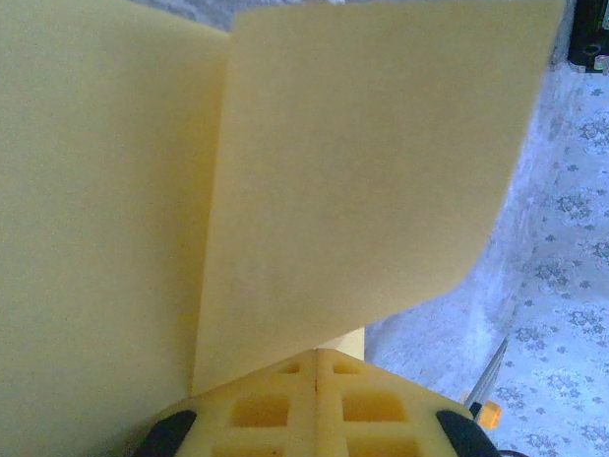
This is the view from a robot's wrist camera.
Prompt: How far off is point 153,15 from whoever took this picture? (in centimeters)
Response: Around 4.6 centimeters.

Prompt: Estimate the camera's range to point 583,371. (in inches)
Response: That's 24.1 inches.

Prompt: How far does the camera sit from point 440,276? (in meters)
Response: I'd say 0.095 meters.

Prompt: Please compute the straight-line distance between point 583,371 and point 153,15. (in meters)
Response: About 0.780 meters.

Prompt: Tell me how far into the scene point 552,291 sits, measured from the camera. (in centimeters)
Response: I'd estimate 63.1 centimeters.

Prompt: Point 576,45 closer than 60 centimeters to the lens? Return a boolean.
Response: true

